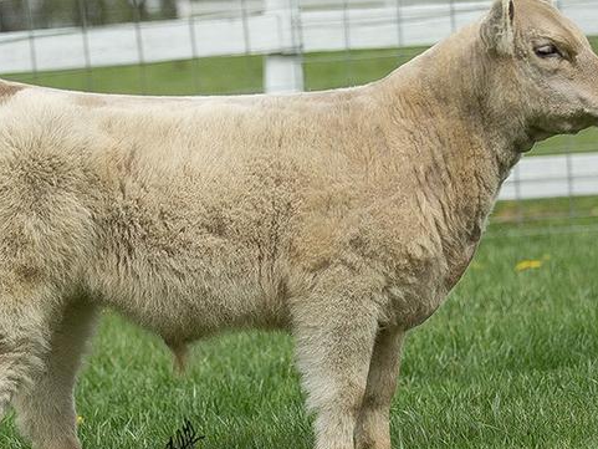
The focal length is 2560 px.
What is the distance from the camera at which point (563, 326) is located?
12.0m

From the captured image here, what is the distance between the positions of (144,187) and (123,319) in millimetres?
689

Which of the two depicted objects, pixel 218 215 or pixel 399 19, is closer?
pixel 218 215

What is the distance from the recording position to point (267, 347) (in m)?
12.7

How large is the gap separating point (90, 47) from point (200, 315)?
789 centimetres

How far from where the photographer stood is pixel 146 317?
30.1ft

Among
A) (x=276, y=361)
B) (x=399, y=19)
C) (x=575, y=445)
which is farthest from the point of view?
(x=399, y=19)

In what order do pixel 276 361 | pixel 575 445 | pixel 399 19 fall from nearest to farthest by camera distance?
1. pixel 575 445
2. pixel 276 361
3. pixel 399 19

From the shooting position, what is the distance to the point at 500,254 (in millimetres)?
15967

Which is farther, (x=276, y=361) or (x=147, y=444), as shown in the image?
(x=276, y=361)

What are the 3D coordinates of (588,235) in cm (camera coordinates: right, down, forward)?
(191, 7, 1691)

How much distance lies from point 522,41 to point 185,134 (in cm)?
125

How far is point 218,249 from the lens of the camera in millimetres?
8981

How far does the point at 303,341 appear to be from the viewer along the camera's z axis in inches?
355

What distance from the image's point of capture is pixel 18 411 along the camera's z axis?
971 cm

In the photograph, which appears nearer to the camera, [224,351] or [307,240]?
[307,240]

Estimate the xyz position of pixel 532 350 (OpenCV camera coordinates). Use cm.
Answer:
(106, 57, 1163)

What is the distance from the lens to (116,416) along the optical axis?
1100 cm

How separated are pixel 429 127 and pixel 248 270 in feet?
3.03

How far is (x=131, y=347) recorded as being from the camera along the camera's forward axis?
13153 mm

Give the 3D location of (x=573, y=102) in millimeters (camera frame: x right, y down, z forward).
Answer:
(983, -436, 9170)

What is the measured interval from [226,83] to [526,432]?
25607mm

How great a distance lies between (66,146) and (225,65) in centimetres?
3183
